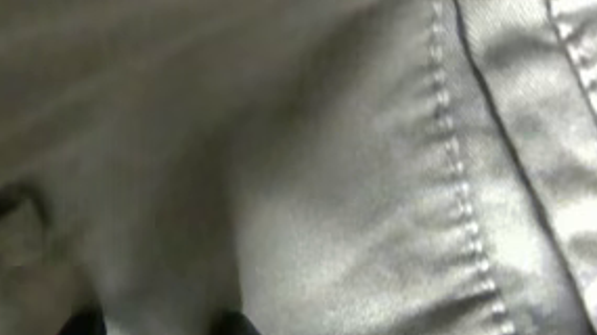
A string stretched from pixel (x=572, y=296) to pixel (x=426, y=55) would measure 2.0 in.
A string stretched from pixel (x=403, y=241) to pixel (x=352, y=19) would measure 1.4 in.
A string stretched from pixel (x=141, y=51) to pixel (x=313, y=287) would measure 1.8 in.
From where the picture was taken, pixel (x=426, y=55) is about 4.2 in away.
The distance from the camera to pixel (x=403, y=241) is 4.5 in.
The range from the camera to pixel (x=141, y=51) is 3.7 in.
